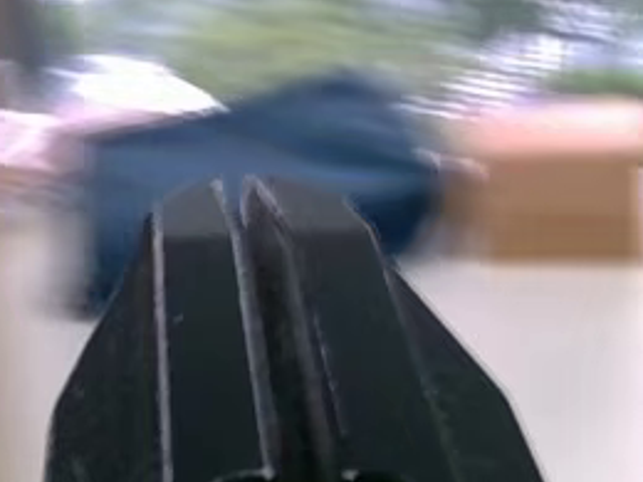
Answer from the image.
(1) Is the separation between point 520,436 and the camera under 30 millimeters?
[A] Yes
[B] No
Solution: B
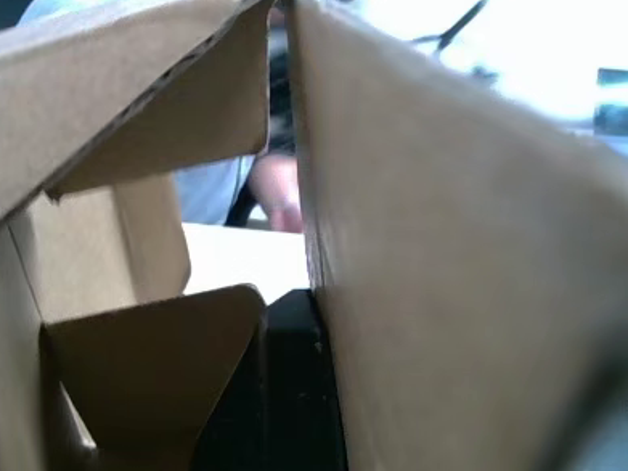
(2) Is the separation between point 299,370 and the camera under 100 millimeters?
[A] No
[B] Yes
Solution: B
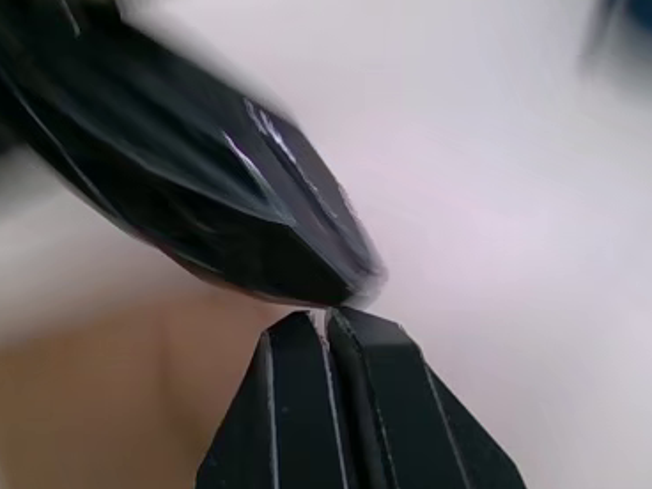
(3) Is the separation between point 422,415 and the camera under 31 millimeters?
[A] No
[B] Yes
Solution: A
